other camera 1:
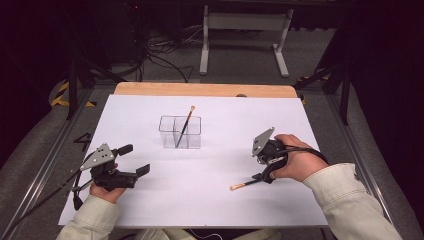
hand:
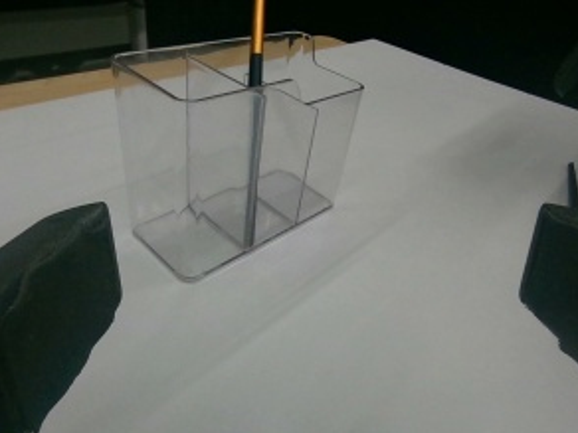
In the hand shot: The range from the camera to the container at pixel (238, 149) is 200 mm.
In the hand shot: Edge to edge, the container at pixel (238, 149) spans 140 mm.
